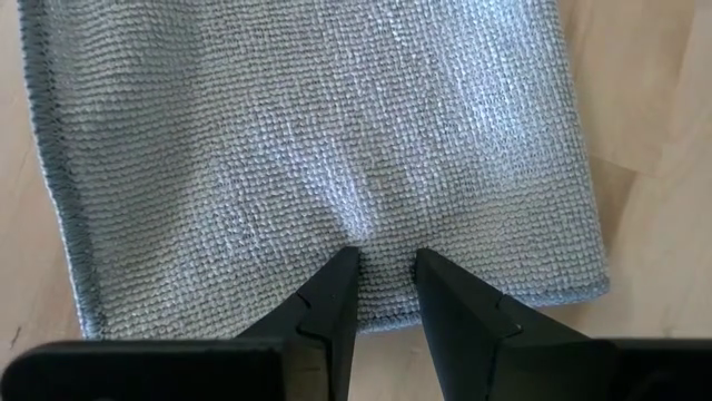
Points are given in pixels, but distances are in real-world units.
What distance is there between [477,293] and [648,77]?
0.293ft

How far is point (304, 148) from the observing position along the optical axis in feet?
0.341

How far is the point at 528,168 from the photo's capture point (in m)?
0.106

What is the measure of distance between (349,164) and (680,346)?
82mm

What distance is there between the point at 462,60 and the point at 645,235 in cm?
7.6

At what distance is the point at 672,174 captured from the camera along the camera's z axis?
0.107 m

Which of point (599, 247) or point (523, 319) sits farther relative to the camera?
point (599, 247)

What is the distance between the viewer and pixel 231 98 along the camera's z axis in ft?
0.343

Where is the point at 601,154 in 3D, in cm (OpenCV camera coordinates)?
(7.2, -1.5, 10.6)

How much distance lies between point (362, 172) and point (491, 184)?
0.038 m

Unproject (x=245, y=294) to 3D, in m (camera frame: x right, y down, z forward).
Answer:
(-0.032, 0.025, 0.100)

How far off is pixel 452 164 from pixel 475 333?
0.054 meters

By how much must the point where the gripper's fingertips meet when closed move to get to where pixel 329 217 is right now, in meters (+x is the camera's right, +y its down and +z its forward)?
(-0.018, -0.015, -0.006)

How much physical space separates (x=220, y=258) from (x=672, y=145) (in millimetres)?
137

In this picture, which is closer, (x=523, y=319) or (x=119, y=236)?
(x=523, y=319)

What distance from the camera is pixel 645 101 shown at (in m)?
0.106

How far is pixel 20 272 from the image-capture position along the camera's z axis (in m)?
0.092

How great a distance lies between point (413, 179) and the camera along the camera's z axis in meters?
0.106

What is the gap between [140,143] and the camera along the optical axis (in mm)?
101

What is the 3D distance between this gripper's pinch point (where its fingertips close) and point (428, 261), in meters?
0.017

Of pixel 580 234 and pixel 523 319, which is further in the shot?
pixel 580 234

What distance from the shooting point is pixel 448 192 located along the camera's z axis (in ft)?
0.348

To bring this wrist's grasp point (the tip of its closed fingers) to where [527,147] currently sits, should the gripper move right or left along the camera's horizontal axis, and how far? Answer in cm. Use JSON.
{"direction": "right", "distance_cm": 4.0}

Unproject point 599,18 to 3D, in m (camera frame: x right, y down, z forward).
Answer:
(0.071, -0.055, 0.105)
